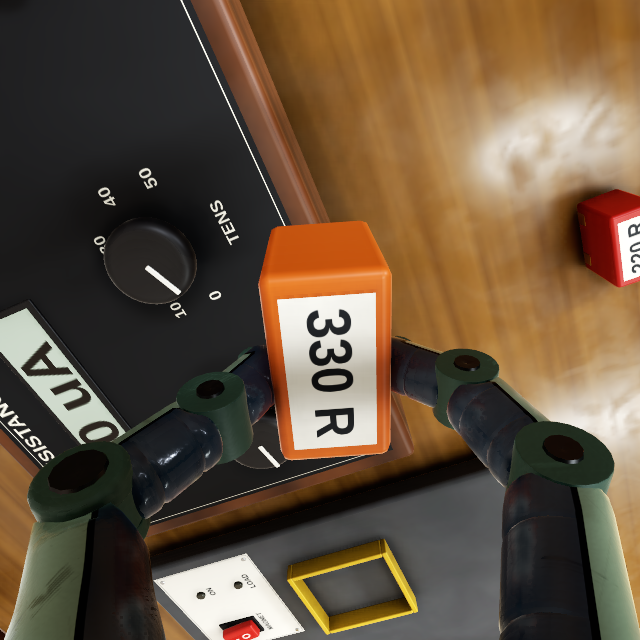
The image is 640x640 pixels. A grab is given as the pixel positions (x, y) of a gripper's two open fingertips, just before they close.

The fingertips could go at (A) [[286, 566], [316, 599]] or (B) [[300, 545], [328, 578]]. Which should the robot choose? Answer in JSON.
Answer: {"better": "B", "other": "finger_hits_object"}

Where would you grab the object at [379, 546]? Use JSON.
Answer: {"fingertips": [[366, 566], [422, 560]]}

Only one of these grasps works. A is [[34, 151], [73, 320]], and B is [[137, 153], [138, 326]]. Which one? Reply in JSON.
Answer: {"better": "B", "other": "misses"}

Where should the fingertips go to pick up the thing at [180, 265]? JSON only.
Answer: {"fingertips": [[100, 198], [216, 298]]}

